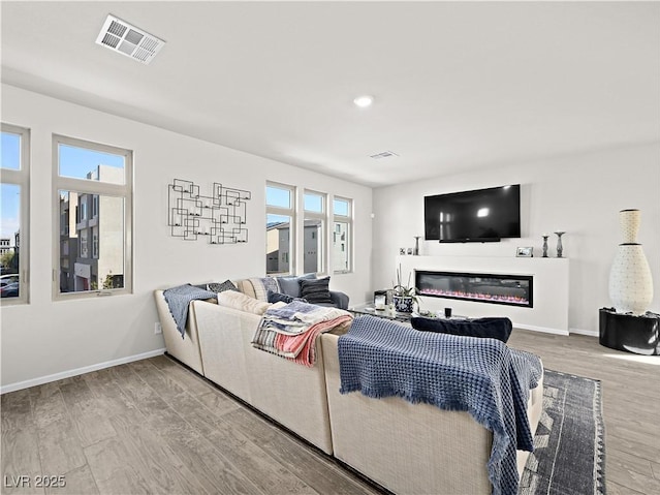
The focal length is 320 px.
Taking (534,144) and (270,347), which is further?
(534,144)

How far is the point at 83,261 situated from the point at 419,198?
5.51m

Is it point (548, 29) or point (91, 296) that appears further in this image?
point (91, 296)

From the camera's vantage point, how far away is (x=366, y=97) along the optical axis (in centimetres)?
293

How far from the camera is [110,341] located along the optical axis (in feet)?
11.0

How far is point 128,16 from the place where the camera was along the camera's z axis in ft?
6.35

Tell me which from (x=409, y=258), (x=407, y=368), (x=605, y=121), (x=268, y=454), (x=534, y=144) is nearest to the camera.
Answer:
(x=407, y=368)

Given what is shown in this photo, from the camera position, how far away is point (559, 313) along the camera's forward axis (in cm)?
466

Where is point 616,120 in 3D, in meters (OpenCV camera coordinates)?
(3.10, -1.38, 3.43)

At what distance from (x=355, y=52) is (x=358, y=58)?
0.25ft

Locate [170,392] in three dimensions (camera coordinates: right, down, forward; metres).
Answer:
(-1.39, 1.26, 2.77)

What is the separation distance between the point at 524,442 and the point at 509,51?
7.98 ft

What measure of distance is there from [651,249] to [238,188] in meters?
5.67

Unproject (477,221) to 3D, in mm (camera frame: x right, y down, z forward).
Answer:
(2587, -452, 5555)

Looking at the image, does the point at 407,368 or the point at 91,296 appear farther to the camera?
the point at 91,296

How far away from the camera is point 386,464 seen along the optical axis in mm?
1597

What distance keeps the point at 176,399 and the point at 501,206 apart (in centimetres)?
532

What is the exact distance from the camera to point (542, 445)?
79.5 inches

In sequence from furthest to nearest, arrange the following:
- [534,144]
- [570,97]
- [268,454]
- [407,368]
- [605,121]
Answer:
1. [534,144]
2. [605,121]
3. [570,97]
4. [268,454]
5. [407,368]

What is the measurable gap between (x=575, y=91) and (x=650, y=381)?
2.77 meters

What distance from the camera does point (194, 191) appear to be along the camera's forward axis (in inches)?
159

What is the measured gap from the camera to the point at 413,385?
54.8 inches

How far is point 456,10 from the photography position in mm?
1869
